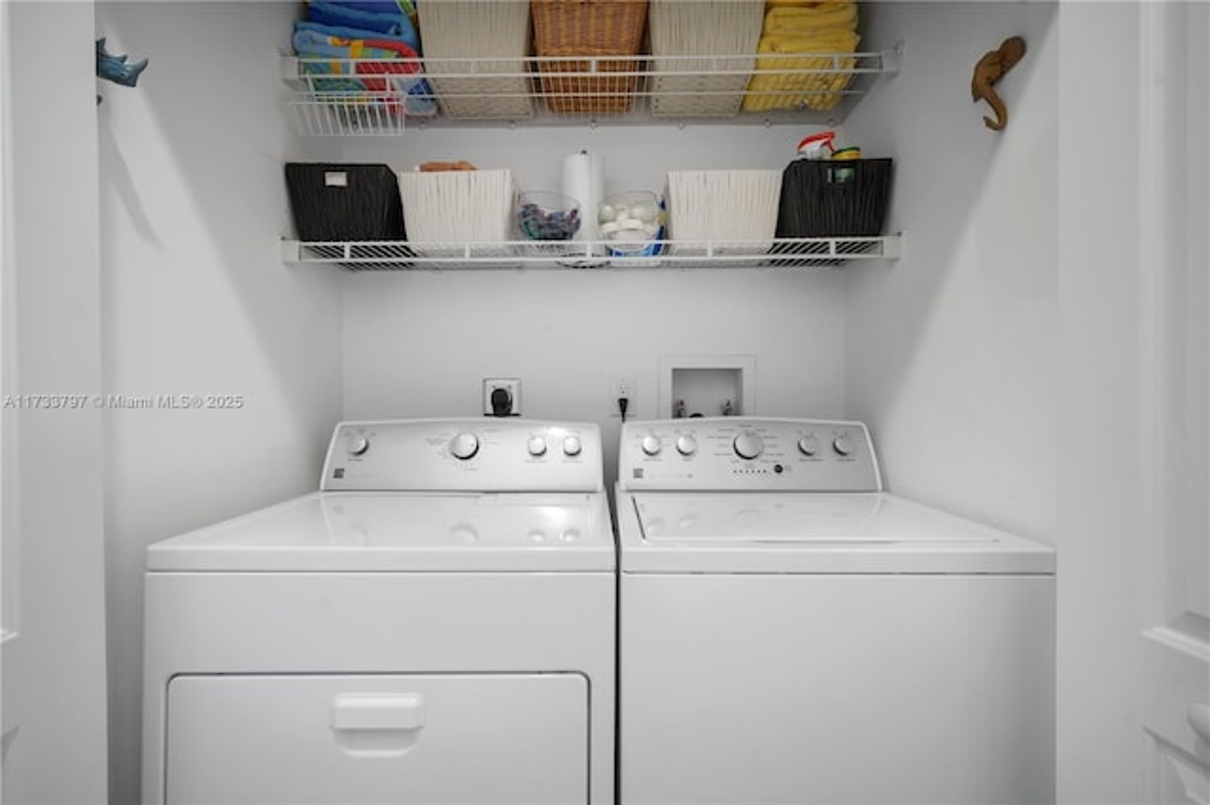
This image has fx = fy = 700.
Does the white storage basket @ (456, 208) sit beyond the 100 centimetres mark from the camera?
yes
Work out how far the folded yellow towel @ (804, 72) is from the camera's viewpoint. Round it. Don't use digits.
one hundred seventy-two centimetres
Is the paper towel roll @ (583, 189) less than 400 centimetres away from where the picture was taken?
yes
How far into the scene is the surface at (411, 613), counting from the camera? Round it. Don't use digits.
one hundred thirteen centimetres
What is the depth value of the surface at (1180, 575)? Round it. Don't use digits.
eighty-five centimetres
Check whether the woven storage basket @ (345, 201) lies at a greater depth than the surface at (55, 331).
yes
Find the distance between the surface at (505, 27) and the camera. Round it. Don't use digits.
one hundred seventy centimetres
